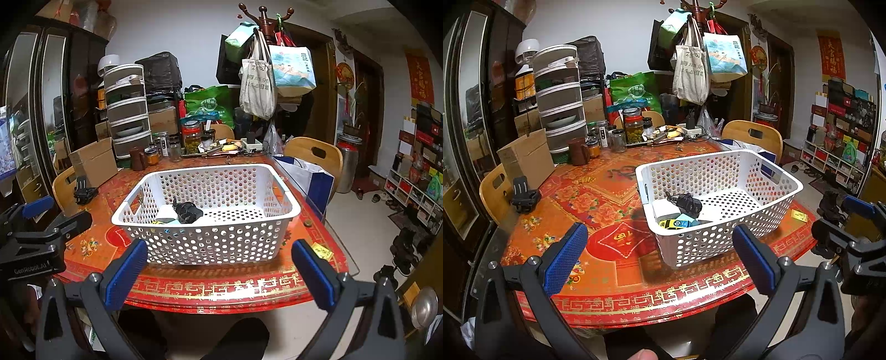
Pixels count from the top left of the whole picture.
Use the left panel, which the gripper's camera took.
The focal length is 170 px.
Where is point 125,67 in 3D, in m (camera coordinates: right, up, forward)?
(-0.500, 0.655, 0.615)

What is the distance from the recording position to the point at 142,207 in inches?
14.08

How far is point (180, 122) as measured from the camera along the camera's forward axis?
132.7 centimetres

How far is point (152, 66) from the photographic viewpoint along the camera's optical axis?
40.17 inches

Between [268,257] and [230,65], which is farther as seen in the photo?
[230,65]

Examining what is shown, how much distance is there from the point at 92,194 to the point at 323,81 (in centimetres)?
262.4

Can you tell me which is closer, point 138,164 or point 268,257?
point 268,257

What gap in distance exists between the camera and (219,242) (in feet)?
0.827

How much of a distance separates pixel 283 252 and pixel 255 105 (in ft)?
3.132

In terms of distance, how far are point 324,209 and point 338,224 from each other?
1046 mm

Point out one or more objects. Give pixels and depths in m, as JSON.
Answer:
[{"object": "glossy table", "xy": [193, 288], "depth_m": 0.270}]

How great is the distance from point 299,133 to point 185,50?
134.1cm

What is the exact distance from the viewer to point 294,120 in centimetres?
115.1

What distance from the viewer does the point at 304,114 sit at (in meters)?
1.170

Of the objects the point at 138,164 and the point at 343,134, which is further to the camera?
the point at 343,134

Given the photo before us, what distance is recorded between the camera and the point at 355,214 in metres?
1.516

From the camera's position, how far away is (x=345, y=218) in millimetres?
1466

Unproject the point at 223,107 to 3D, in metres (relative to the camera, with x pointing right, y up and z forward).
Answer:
(0.035, 0.690, 1.297)
